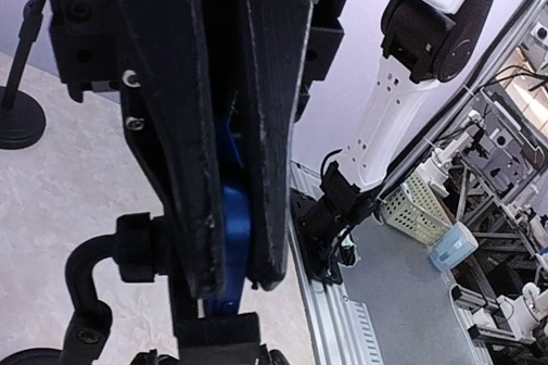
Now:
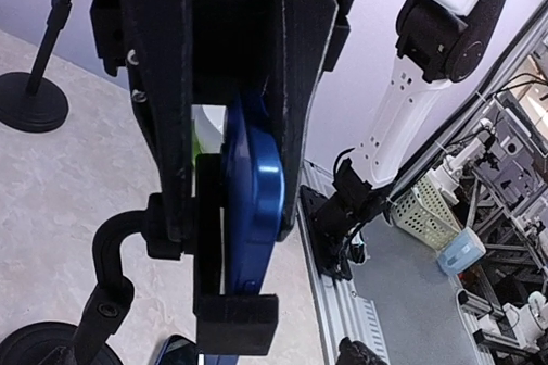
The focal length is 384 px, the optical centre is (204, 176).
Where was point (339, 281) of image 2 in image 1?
[329, 286]
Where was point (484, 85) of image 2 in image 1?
[472, 79]
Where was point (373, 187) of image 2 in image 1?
[362, 190]
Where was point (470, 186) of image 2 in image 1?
[459, 175]
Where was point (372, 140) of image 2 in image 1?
[359, 143]
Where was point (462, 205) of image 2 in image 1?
[452, 196]
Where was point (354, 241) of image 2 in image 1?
[344, 243]
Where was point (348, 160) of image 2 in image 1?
[335, 163]
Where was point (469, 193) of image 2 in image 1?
[458, 182]
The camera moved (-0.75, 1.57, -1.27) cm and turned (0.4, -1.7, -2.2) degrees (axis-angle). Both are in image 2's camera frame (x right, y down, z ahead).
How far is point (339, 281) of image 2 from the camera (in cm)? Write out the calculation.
Match in image 1: (329, 286)
Lens distortion: too large to triangulate
Depth by eye ≈ 54.3 cm
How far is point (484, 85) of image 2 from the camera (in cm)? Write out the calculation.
Match in image 1: (472, 79)
Lens distortion: too large to triangulate
Depth by eye ≈ 65.3 cm
